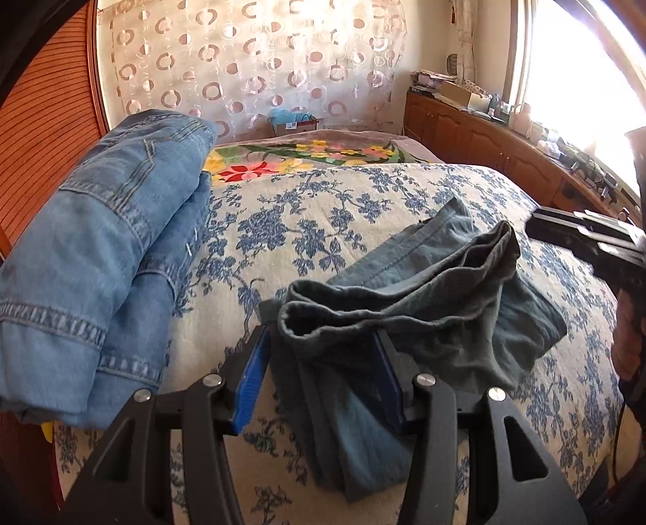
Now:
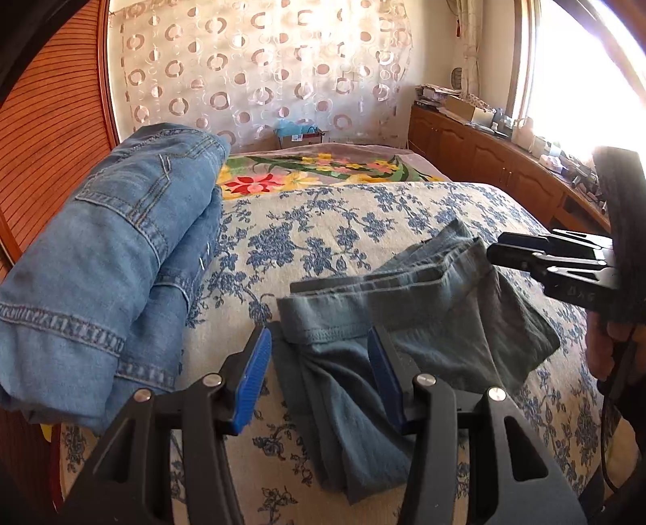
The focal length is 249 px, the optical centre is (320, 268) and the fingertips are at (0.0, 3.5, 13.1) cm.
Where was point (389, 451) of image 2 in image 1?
[392, 449]
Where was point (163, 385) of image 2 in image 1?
[147, 378]
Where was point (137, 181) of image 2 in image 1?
[119, 166]
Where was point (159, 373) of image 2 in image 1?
[143, 365]
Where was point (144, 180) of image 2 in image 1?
[126, 164]
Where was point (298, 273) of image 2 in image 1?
[290, 256]
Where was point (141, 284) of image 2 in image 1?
[122, 270]
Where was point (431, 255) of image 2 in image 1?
[431, 236]
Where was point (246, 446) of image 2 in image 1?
[237, 442]
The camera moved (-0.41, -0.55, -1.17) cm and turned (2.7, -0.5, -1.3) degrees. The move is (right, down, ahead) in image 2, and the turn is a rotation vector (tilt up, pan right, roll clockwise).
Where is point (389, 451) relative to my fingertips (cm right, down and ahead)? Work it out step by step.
Match in image 1: (392, 449)
Lens distortion: too large to triangulate
Depth by eye: about 10.0 cm
Right of the camera: about 3.6 cm
Down from the camera: about 9.6 cm
From the fingertips = (right, down, depth) - fingertips = (3.6, 9.6, 10.0) - (0.0, 3.5, 13.1) = (3.6, 6.1, -3.1) cm
Between the fingers? no
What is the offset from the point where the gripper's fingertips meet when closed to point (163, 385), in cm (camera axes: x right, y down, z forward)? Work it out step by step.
Match in image 1: (147, 378)
Lens distortion: too large to triangulate
Depth by eye: about 11.2 cm
Right of the camera: about -9.2 cm
Down from the camera: about 6.9 cm
From the fingertips = (right, down, depth) - fingertips = (-9.2, 6.9, 11.2) - (0.0, 3.5, 13.1) = (-9.2, 3.4, -1.9) cm
Between the fingers? no
